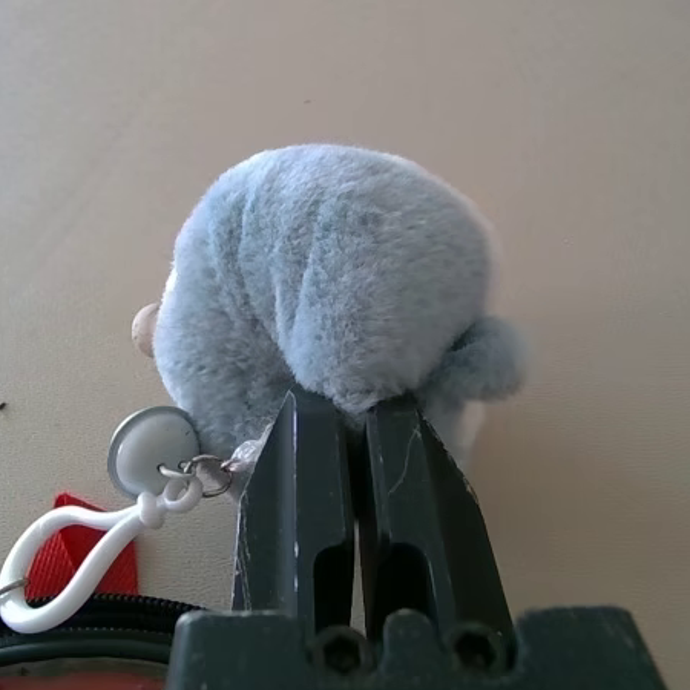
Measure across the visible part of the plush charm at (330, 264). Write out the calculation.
Actual size: about 4.6 cm
Opposite edges: (327, 395), (333, 146)
Apparent size = sqrt((333 - 327)^2 + (395 - 146)^2) = 249 px
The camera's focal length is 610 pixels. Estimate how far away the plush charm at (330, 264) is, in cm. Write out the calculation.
Depth = focal length * actual size / apparent size = 610 * 4.6 / 249 = 11.3 cm
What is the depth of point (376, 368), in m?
0.103
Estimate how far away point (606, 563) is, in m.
0.129
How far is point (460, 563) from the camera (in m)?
0.077
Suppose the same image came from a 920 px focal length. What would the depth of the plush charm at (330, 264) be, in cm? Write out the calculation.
Depth = focal length * actual size / apparent size = 920 * 4.6 / 249 = 17.0 cm
